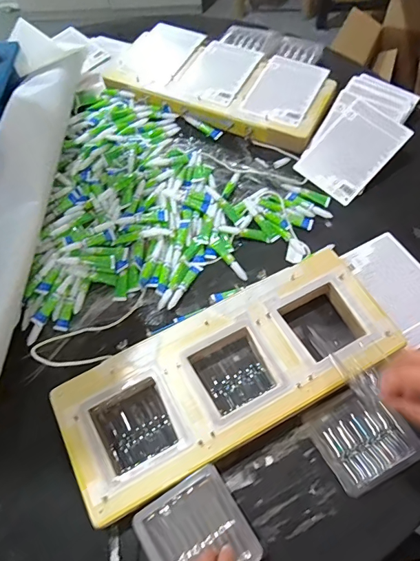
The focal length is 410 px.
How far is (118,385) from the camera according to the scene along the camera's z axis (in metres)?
0.509

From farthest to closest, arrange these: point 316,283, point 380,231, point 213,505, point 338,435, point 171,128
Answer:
point 171,128 → point 380,231 → point 316,283 → point 338,435 → point 213,505

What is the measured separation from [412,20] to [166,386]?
1647mm

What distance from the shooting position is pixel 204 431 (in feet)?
1.566

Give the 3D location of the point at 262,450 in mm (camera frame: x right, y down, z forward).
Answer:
(65, 210, 506)

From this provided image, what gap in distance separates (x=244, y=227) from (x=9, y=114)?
39.4cm

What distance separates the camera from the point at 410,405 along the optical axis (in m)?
0.353

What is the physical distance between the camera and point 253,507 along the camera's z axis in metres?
0.471

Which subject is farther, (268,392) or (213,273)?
(213,273)

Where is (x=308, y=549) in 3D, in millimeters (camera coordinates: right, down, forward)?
(108, 297, 452)

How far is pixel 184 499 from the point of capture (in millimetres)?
452

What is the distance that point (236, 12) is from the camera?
92.96 inches

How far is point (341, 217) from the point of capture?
662 mm

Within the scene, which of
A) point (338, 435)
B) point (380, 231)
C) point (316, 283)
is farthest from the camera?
point (380, 231)

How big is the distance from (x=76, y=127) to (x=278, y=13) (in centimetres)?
217.6

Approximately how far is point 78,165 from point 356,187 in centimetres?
47.3

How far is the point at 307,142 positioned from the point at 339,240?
0.634 ft

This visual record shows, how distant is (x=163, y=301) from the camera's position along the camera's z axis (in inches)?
23.39

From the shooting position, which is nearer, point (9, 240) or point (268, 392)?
point (268, 392)

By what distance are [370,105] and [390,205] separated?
0.599 ft

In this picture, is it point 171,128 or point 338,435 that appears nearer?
point 338,435

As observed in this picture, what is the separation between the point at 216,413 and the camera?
48.9cm

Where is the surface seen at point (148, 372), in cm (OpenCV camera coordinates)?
(-7.8, 11.6, 51.5)
